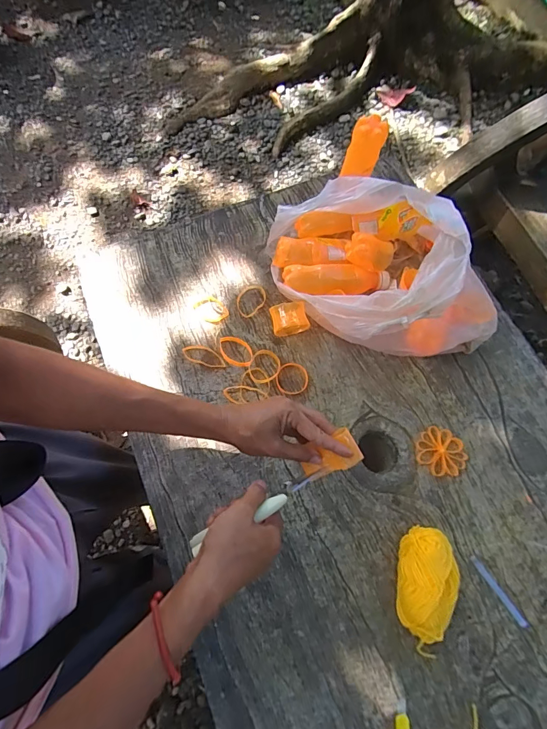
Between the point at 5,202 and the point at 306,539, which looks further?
the point at 5,202

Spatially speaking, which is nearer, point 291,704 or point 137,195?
point 291,704

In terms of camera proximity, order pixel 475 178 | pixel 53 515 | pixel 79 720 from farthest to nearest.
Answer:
pixel 475 178
pixel 53 515
pixel 79 720

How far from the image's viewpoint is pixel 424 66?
5.417 ft

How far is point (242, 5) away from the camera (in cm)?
185.6

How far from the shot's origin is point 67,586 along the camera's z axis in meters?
0.327

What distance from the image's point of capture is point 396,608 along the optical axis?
1.623 ft

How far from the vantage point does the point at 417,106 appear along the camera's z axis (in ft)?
5.519

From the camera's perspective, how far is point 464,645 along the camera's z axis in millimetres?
511

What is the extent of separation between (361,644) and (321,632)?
4.8 centimetres

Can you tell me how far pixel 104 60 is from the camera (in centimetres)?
157.4

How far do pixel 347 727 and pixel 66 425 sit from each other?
0.459 meters

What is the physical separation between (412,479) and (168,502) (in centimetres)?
33.3

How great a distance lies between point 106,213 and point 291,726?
156.1cm

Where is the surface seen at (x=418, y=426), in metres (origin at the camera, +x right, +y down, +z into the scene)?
(0.204, 0.082, 0.578)

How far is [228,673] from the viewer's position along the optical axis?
0.479m

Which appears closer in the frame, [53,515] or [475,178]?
[53,515]

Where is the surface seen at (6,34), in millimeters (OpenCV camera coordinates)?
(-1257, -1555, 1519)

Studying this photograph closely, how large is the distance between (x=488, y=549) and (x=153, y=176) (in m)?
1.637

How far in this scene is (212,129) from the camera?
1580 millimetres

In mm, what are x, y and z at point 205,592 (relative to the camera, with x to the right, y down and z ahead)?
(-57, 178, 323)

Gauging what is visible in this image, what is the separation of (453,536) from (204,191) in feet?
4.793

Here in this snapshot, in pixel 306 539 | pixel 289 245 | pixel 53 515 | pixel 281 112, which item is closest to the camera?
pixel 53 515
